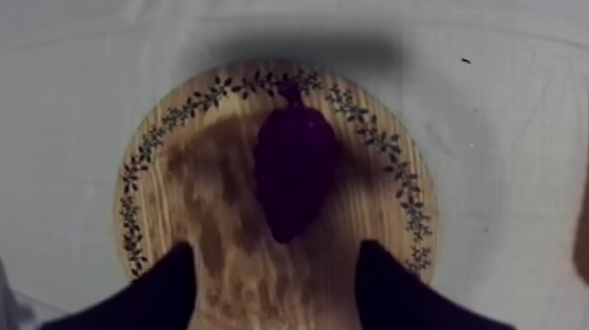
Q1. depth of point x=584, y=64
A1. Roughly 28.6 cm from the viewpoint.

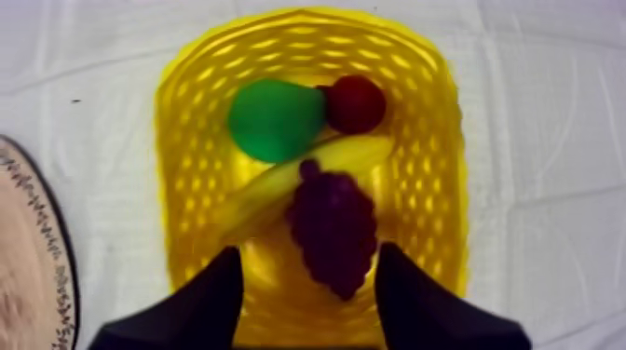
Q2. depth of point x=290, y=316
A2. Roughly 25.9 cm from the viewpoint.

